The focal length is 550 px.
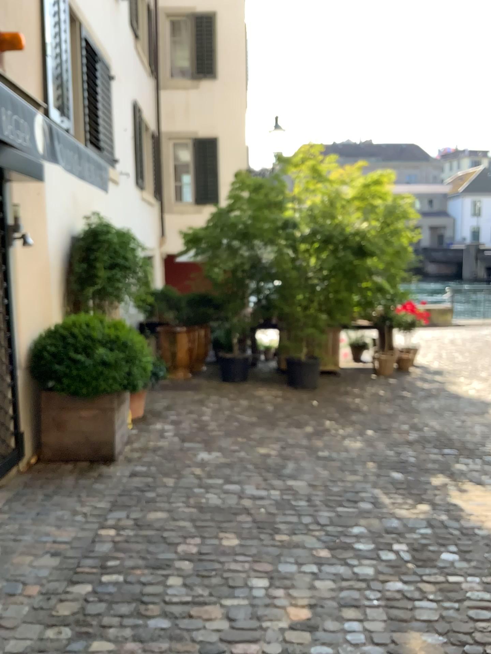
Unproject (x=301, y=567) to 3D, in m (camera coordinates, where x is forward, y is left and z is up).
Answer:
(2.76, -0.28, -1.21)

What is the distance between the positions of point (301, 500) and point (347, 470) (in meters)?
0.74

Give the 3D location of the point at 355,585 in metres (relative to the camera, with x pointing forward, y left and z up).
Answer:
(2.61, -0.51, -1.23)

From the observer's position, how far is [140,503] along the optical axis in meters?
3.48

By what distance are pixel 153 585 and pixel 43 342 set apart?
2284 mm

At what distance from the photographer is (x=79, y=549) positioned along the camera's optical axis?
286cm

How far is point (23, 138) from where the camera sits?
2.26m

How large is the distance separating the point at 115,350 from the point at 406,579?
265cm

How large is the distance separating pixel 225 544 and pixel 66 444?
6.11 ft

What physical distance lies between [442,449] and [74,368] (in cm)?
316

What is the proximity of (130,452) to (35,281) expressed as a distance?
1565mm

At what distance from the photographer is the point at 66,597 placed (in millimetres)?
2430

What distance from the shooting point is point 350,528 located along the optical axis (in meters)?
3.21

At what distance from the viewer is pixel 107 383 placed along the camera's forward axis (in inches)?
167

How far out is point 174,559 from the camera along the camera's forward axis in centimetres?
279

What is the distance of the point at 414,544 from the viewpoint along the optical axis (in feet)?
9.98

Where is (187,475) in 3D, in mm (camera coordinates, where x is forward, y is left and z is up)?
(4016, 435, -1092)

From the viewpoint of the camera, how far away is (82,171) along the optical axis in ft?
10.3
